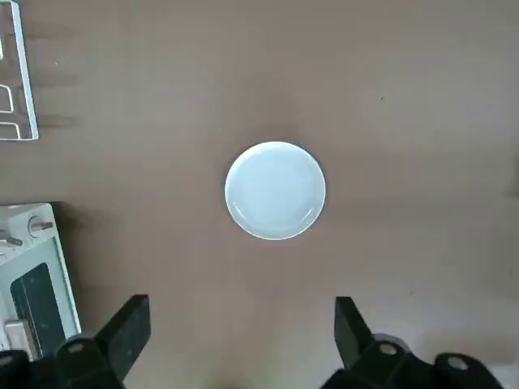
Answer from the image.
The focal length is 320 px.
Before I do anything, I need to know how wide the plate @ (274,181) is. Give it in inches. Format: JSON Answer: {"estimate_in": 7.4}
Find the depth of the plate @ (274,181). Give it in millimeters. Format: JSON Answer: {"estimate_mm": 594}
